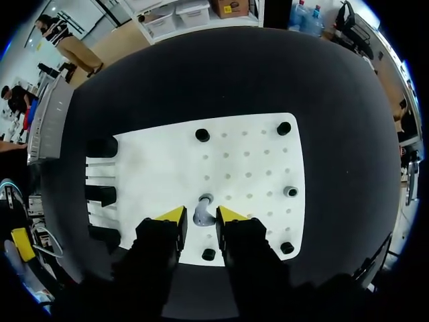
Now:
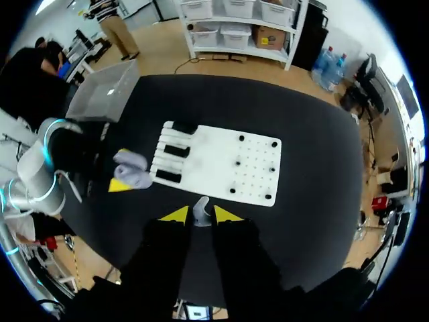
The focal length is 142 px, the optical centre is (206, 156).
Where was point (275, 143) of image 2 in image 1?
[286, 125]
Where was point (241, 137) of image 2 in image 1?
[201, 132]
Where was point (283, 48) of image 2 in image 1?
[251, 12]
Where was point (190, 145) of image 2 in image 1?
[117, 176]
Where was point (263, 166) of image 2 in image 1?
[268, 187]
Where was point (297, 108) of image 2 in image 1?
[298, 51]
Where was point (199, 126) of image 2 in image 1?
[124, 135]
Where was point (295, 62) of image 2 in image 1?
[267, 24]
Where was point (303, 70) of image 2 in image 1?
[278, 30]
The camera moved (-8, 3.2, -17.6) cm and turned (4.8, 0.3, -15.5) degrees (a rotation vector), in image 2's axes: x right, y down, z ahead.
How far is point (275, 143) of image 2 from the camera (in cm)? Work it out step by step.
Match in image 1: (286, 125)
Lens distortion: too large to triangulate
Depth by eye ≈ 29.4 cm
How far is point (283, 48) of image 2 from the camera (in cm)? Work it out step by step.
Match in image 1: (251, 12)
Lens distortion: too large to triangulate
Depth by eye ≈ 114.7 cm
